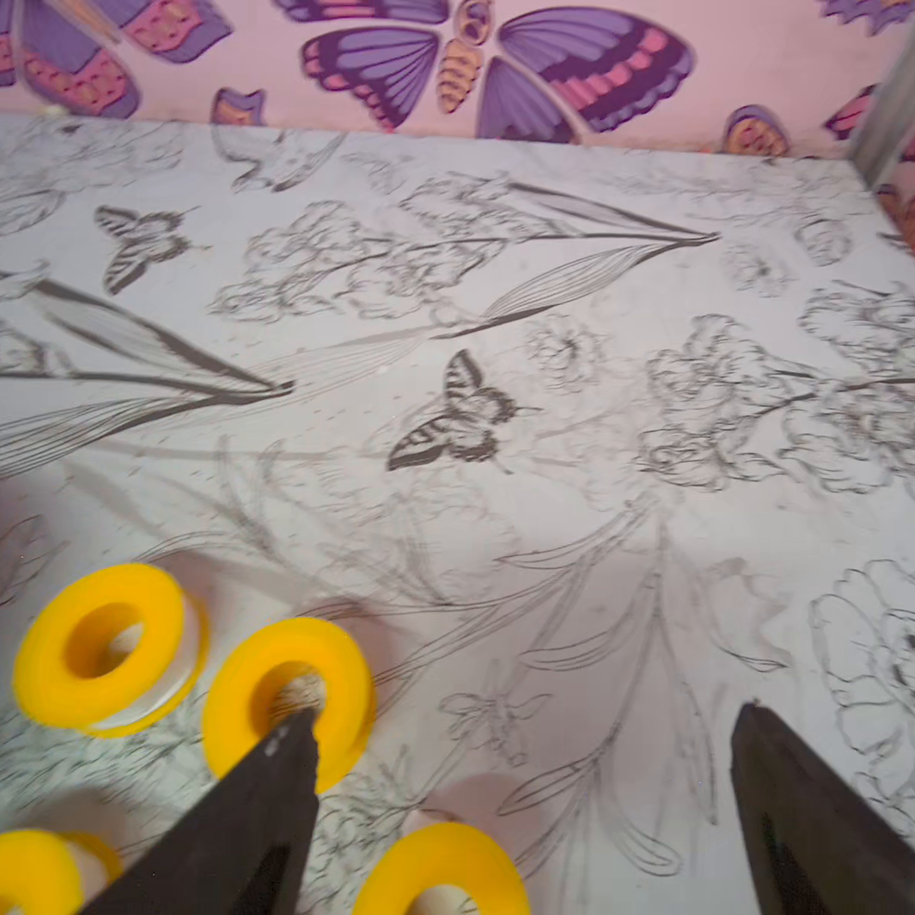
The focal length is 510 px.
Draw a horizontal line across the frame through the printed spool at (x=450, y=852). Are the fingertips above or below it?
In the frame, the fingertips are above the printed spool at (x=450, y=852).
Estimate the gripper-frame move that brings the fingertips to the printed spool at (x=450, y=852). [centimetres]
The printed spool at (x=450, y=852) is 2.6 centimeters to the left, 10.0 centimeters down and 3.5 centimeters forward.
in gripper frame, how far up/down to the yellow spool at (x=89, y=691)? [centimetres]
The gripper's vertical error to the yellow spool at (x=89, y=691), expressed in its own frame, is 7.0 centimeters down.
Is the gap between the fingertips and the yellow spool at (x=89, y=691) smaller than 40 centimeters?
yep
